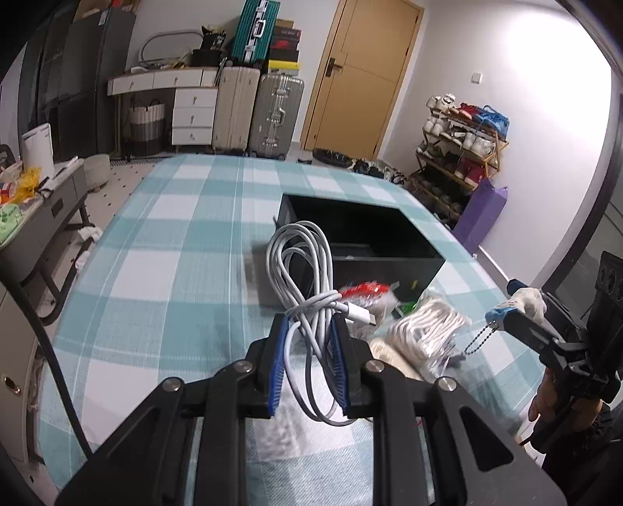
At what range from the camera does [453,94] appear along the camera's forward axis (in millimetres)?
1431

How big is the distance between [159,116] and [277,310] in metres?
2.026

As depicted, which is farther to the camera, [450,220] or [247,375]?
[450,220]

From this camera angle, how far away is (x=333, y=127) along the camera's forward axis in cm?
224.0

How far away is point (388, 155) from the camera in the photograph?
244.6cm

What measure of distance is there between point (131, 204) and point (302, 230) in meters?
0.332

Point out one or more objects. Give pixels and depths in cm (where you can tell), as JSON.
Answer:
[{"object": "bundled white charging cable", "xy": [302, 269]}, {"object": "checked tabletop", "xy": [164, 273], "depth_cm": 22.7}, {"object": "open black box", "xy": [389, 249], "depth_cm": 33.9}]

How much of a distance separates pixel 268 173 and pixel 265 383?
0.495 metres

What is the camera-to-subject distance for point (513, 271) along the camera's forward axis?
1.132 m

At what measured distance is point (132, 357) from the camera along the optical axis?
148 millimetres

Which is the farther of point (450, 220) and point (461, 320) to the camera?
point (450, 220)

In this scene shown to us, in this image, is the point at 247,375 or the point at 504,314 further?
the point at 504,314

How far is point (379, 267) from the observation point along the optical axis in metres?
0.223

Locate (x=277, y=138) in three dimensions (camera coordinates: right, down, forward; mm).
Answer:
(-268, -965, 1738)

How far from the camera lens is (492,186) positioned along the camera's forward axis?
1058mm

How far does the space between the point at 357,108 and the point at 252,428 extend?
2.674 meters

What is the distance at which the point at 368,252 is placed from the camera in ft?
1.162

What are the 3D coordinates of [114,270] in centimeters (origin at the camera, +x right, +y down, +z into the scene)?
(-22.4, 1.3, 20.5)
